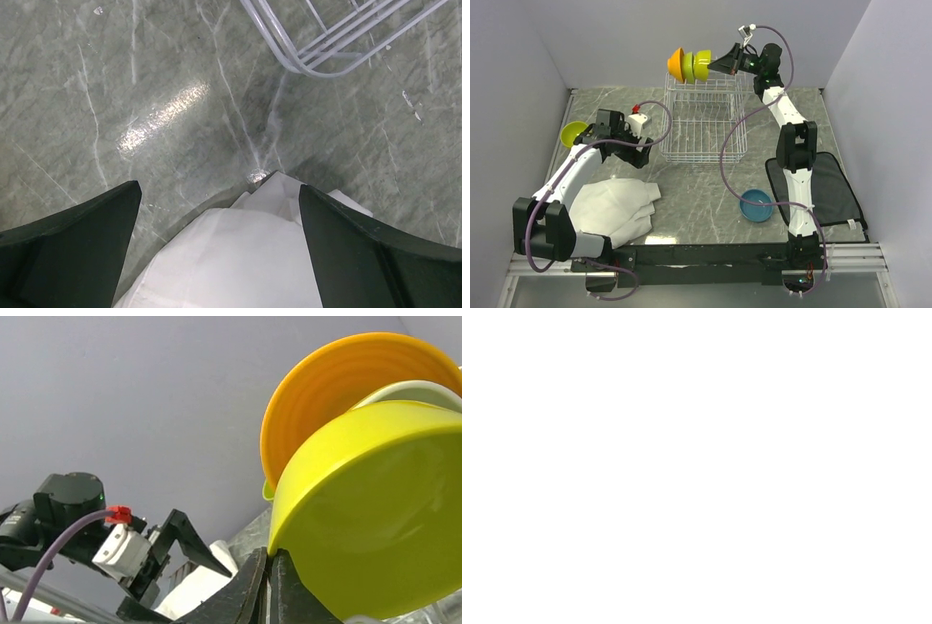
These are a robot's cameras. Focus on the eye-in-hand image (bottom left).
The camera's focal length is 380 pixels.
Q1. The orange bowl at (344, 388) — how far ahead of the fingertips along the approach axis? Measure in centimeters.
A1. Along the tool axis, the orange bowl at (344, 388) sits beyond the tool tip by 11.2 cm.

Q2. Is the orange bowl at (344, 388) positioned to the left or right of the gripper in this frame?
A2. Compared with the jaws, the orange bowl at (344, 388) is off to the right.

